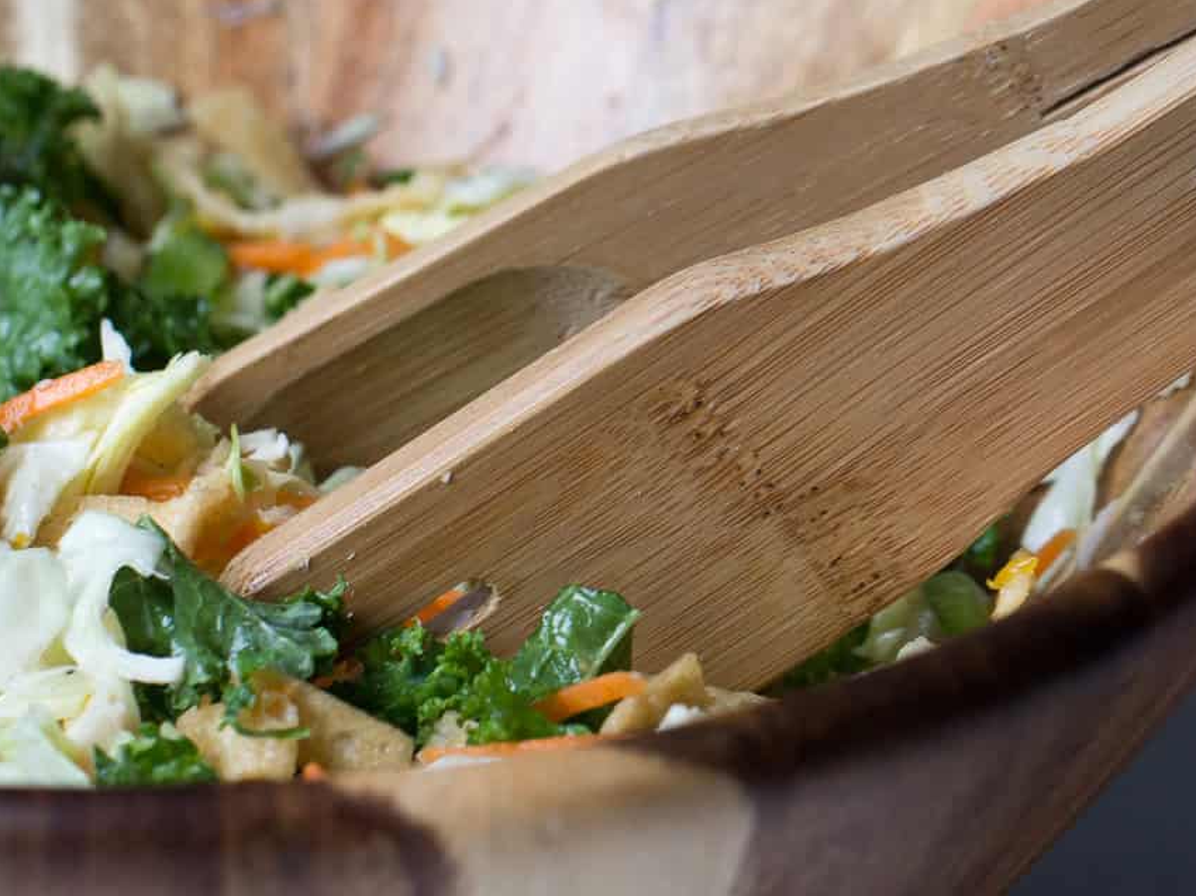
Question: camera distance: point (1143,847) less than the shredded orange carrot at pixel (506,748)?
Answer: nope

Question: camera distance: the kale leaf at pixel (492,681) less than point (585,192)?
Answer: yep

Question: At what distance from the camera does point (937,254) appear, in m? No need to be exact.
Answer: From the viewpoint of this photo, point (937,254) is 0.48 metres away.

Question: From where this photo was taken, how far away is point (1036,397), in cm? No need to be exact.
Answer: Seen from the camera, point (1036,397) lies at a depth of 49 centimetres.

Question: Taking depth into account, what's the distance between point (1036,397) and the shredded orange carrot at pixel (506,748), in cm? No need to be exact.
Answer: The distance separating point (1036,397) and the shredded orange carrot at pixel (506,748) is roughly 10 centimetres.

